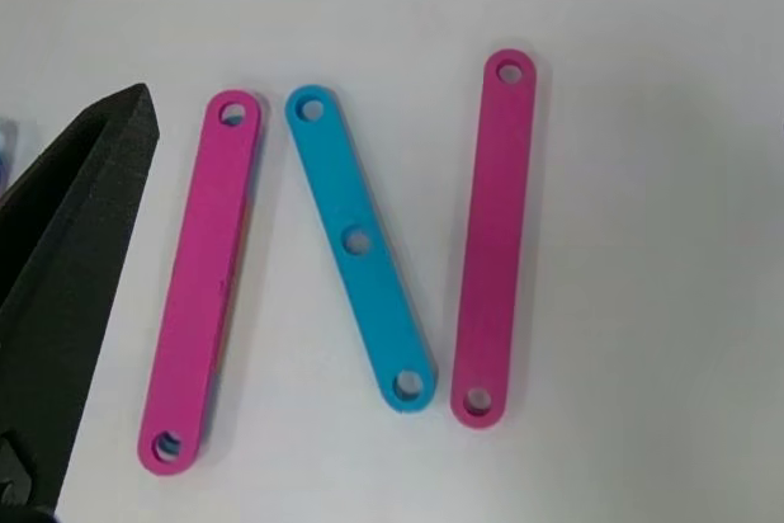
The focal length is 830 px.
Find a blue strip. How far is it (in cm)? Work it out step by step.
Pixel: (393, 342)
Opposite edges: (300, 89), (418, 409)
Span in the image = sqrt((418 - 300)^2 + (409 - 89)^2) = 341 px
Physical span: about 11.6 cm
Distance = focal length * physical span / span in the image = 830 * 11.6 / 341 = 28.2 cm
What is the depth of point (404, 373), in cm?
26.9
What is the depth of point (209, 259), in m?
0.28
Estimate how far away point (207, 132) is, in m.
0.29
